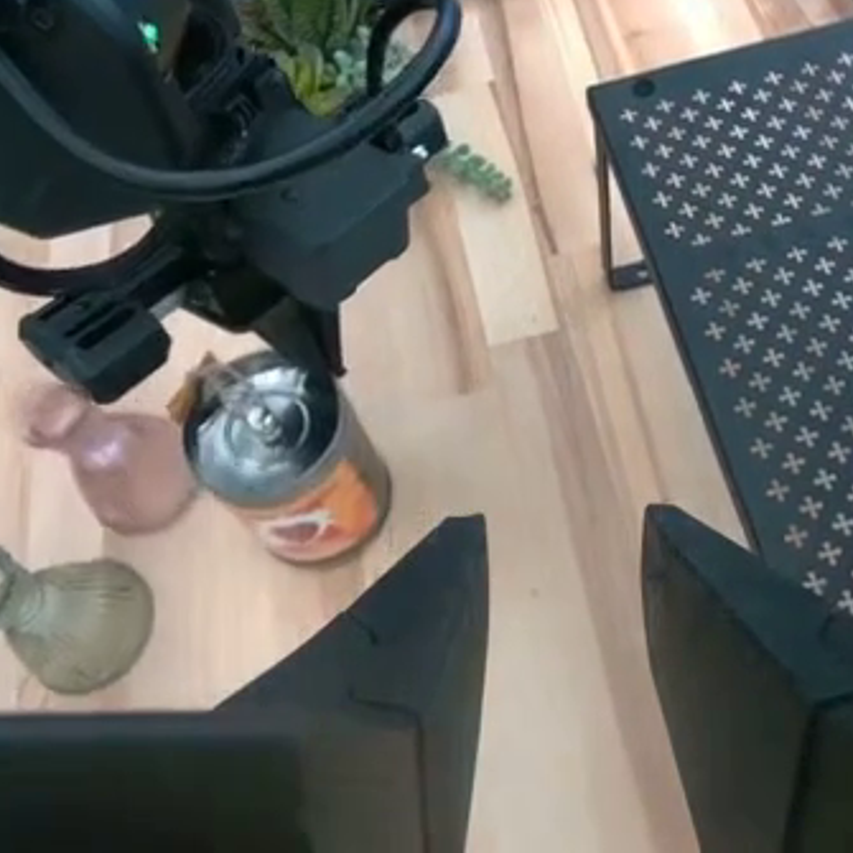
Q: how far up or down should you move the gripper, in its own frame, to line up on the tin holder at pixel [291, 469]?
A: 95 mm down
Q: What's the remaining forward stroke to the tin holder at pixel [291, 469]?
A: 219 mm
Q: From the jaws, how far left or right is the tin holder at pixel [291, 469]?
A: 96 mm left
